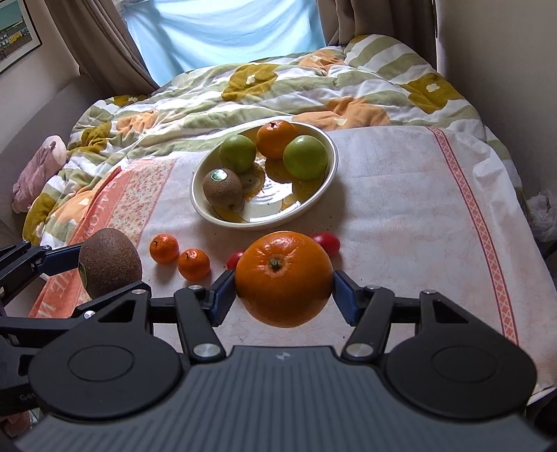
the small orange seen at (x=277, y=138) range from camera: 0.34 m
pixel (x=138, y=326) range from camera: 0.06 m
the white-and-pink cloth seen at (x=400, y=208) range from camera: 0.28 m
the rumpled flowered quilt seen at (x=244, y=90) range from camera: 0.95 m
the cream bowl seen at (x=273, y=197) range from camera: 0.33 m
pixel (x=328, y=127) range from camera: 0.69 m
